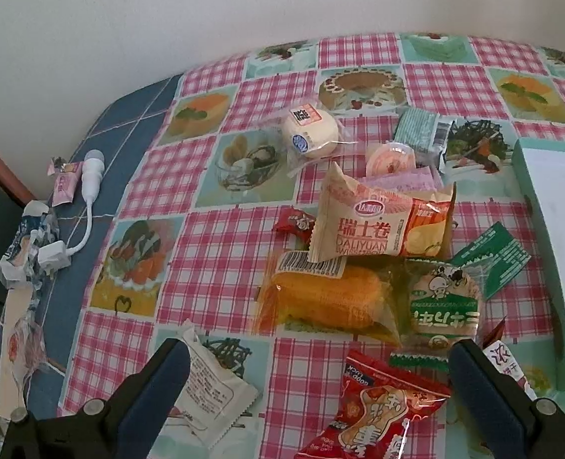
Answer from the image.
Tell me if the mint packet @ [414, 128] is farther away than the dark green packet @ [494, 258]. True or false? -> true
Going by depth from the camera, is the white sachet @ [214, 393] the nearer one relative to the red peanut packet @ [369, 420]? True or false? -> false
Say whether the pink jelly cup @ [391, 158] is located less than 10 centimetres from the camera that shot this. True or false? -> false
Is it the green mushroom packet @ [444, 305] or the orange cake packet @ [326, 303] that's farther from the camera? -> orange cake packet
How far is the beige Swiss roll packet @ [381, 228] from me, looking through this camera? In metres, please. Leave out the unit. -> 0.187
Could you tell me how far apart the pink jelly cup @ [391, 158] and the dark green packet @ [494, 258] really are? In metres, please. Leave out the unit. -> 0.121
